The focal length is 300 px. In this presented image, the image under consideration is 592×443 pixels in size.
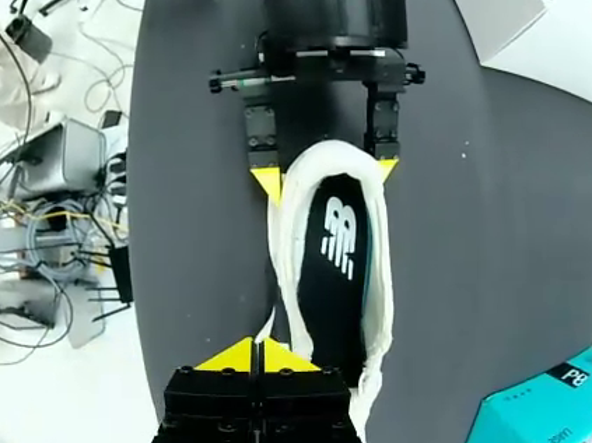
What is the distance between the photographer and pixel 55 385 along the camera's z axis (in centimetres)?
98.3

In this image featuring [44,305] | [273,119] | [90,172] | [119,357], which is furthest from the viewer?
[119,357]

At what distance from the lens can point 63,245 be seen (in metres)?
0.81

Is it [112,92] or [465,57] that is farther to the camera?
[112,92]

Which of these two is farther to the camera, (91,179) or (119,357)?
(119,357)

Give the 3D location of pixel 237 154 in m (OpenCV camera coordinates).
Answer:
(-0.054, -0.063, 0.268)

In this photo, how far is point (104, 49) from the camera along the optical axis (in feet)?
3.33

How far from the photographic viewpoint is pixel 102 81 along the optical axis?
101.4 centimetres

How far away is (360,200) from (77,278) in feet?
3.25

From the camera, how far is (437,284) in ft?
0.89

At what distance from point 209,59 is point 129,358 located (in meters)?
1.17

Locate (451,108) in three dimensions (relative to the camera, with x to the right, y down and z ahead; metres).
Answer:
(0.169, -0.121, 0.271)

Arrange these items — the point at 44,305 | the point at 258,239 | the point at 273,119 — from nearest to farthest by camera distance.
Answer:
the point at 273,119
the point at 258,239
the point at 44,305

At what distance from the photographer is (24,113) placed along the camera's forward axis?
829 millimetres

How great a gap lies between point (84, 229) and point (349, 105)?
3.283 feet

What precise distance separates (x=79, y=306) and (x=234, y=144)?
33.18 inches

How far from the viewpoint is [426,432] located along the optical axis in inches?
10.79

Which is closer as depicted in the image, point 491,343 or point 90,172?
point 491,343

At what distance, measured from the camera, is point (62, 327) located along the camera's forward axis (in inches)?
26.49

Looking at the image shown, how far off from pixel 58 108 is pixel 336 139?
4.734 feet

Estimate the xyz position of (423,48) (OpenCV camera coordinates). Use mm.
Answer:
(149, -194, 270)

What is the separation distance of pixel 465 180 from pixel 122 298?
1.04 meters

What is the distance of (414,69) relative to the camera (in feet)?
0.58
